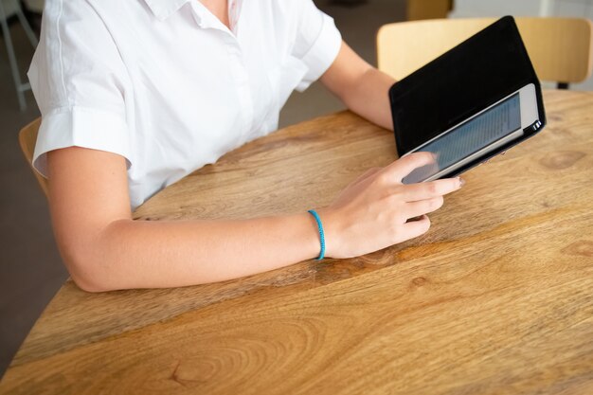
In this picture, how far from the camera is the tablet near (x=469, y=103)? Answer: About 112.8 cm.
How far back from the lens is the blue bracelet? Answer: About 103.5 cm.
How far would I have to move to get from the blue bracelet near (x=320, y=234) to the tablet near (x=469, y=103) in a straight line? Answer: About 24.4 cm.
